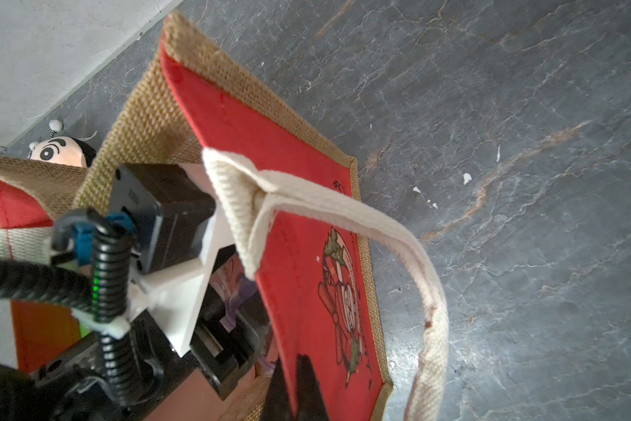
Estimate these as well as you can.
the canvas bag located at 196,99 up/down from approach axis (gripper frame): 8.5 centimetres up
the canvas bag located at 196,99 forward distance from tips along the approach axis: 3.5 centimetres
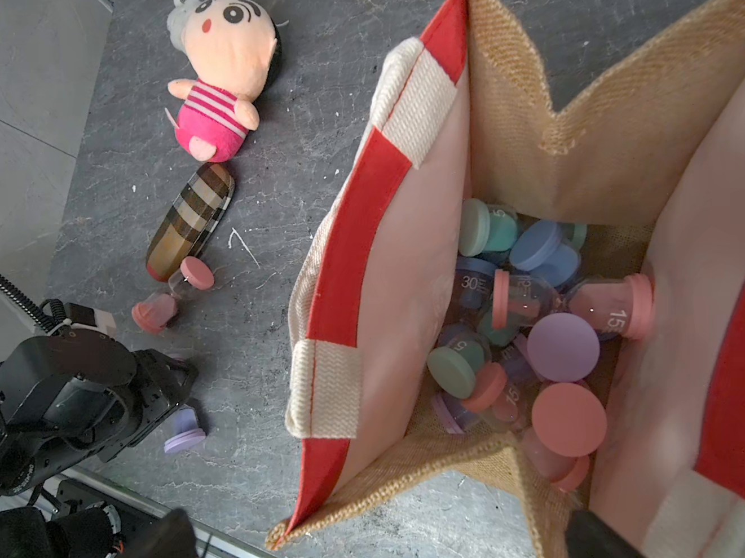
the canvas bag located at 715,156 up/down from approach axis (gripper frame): 6.9 centimetres up
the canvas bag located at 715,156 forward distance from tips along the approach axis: 12.3 centimetres
